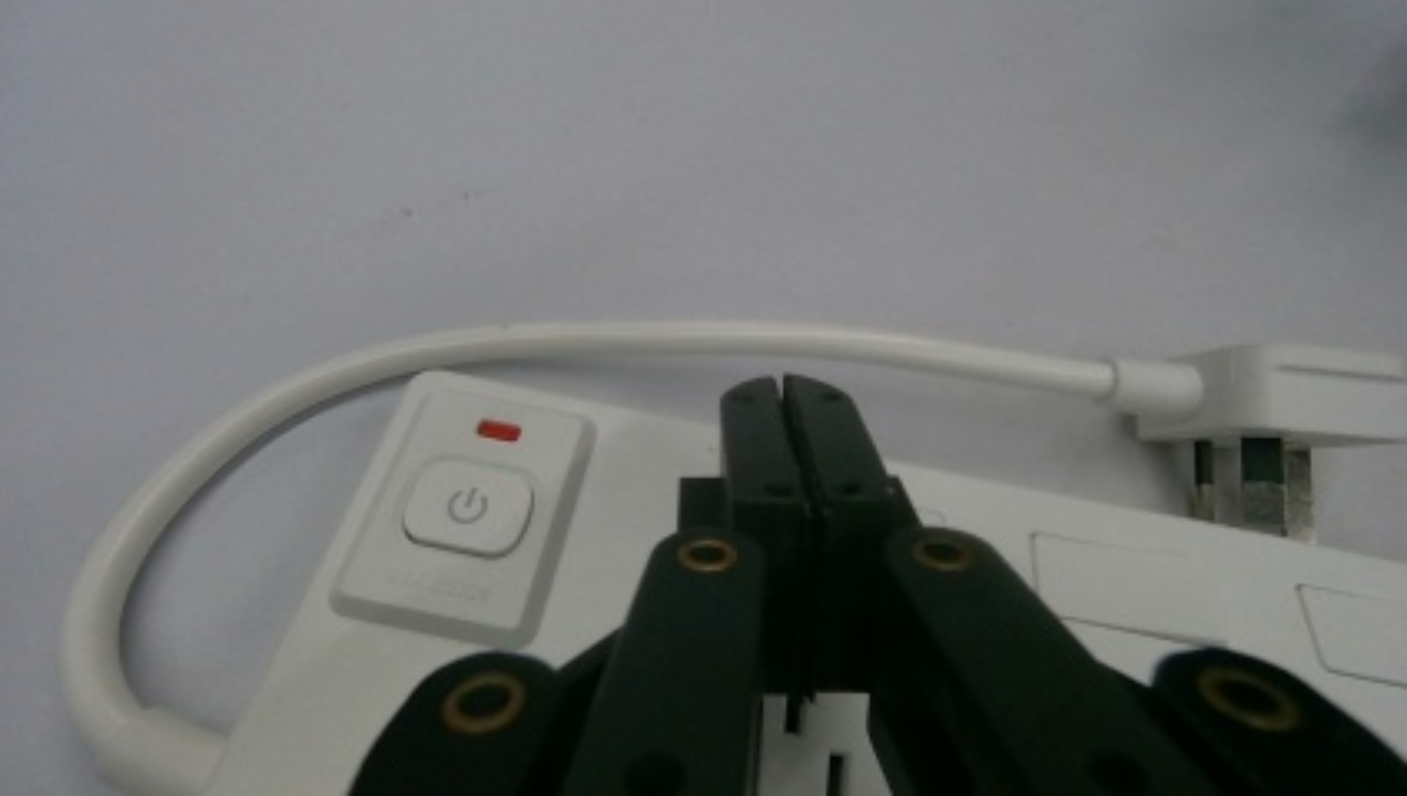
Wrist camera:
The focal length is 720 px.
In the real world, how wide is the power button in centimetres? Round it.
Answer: 2 cm
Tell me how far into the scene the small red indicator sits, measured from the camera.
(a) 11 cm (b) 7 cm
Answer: (a) 11 cm
